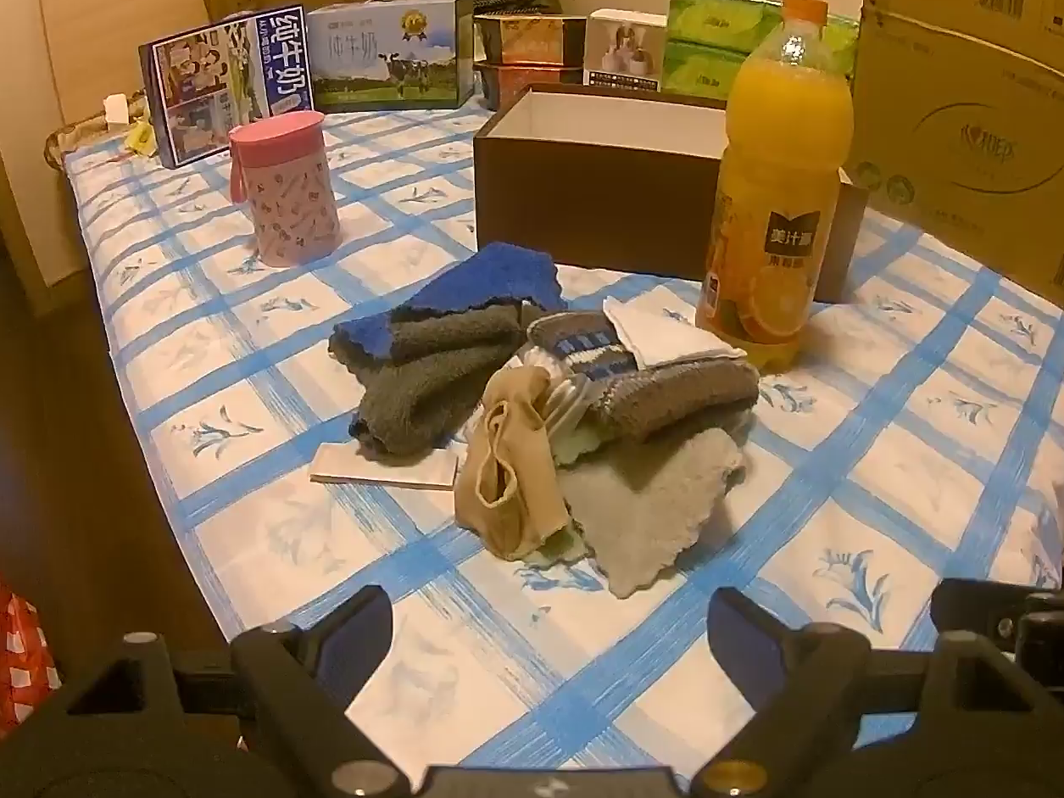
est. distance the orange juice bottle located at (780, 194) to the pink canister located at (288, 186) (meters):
0.421
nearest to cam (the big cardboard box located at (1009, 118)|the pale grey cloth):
pale grey cloth
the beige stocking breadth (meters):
0.049
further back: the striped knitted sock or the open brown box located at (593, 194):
open brown box
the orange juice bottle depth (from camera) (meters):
0.369
